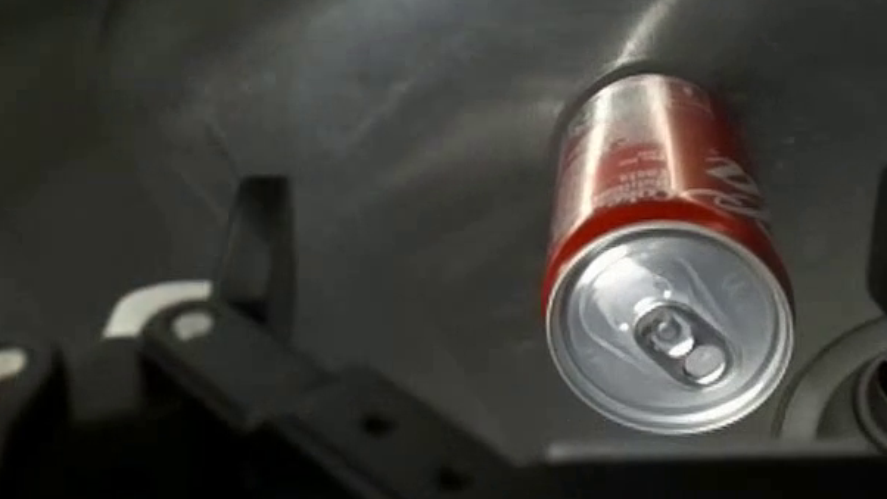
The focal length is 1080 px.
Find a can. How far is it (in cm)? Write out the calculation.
Position in the image: (668, 309)
Edge pixels: (543, 290), (768, 224)
Size in pixels = sqrt((768 - 543)^2 + (290 - 224)^2) = 234 px
Physical size: about 5.3 cm
Depth = focal length * physical size / size in pixels = 1080 * 5.3 / 234 = 24.5 cm
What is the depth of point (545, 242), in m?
0.356
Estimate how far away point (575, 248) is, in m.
0.243
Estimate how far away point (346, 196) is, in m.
0.364
